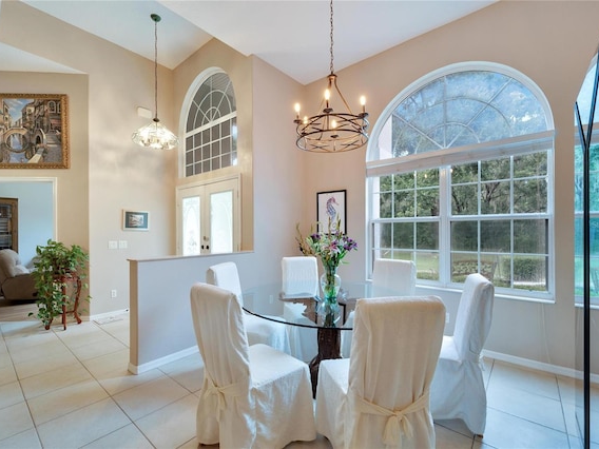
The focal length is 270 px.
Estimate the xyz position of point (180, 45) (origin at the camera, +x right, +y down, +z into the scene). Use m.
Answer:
(-1.96, -2.94, 4.46)

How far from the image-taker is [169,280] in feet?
8.93

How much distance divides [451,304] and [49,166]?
224 inches

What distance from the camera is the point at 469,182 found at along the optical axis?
119 inches

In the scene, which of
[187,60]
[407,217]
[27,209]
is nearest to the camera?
[407,217]

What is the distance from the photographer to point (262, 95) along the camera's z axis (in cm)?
375

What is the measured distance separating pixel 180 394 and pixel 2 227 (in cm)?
733

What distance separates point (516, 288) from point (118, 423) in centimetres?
356

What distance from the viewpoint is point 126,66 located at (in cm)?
440

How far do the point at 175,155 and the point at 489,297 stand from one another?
5118 millimetres

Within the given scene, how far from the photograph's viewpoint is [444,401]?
184 cm

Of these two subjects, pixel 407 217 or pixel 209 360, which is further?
pixel 407 217

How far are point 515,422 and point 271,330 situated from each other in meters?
1.82

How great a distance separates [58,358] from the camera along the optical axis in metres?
2.71

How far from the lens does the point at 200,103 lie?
15.6ft

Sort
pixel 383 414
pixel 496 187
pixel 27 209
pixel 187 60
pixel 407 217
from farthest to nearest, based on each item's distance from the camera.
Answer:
pixel 27 209 → pixel 187 60 → pixel 407 217 → pixel 496 187 → pixel 383 414

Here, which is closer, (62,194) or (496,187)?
(496,187)

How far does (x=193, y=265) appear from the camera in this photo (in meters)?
2.92

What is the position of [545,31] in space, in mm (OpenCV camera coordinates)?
(2224, -1754, 2552)

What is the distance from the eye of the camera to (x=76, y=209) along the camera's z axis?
3979 mm

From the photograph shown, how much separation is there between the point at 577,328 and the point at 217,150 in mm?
4518

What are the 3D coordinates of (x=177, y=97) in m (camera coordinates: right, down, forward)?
(-2.25, -2.34, 4.99)

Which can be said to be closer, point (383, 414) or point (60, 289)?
point (383, 414)
